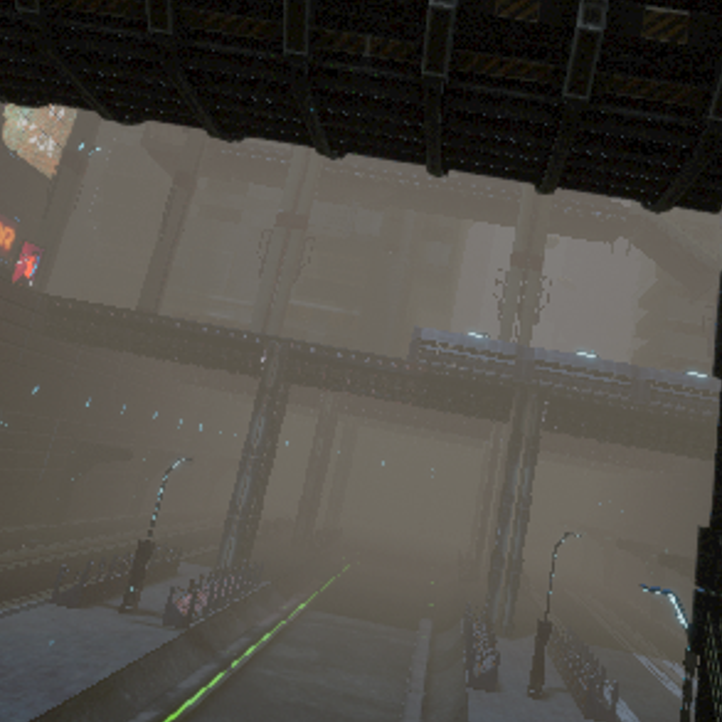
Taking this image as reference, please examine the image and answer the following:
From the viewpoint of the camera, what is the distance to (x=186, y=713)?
24687 millimetres

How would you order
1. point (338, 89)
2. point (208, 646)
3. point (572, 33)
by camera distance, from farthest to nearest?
point (208, 646)
point (338, 89)
point (572, 33)

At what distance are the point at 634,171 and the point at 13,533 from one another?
43418mm

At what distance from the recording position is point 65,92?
9.19 meters

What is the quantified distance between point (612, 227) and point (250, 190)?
114ft

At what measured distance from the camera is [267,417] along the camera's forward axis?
1673 inches

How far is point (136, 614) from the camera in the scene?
31429 millimetres

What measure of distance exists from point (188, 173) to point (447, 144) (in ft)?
147

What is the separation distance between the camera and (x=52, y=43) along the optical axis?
7943mm

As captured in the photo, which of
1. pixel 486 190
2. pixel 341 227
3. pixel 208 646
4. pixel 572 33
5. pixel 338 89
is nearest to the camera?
pixel 572 33

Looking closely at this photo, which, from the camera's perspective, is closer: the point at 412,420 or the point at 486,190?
the point at 486,190

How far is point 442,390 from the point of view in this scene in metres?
41.3

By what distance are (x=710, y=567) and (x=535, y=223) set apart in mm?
46252

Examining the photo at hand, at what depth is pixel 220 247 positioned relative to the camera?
73096 millimetres

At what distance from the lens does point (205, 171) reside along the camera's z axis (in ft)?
203

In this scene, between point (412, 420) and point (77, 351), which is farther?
point (412, 420)

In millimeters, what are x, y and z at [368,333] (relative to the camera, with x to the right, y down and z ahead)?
(890, -2749, 67365)

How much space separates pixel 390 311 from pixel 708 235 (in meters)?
28.9

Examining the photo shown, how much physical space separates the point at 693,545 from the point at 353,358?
27147 millimetres

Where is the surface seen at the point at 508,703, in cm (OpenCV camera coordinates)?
(512, 1117, 2807)

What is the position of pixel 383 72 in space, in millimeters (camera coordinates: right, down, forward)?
(225, -2806, 7287)

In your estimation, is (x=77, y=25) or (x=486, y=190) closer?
(x=77, y=25)

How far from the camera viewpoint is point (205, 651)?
102ft
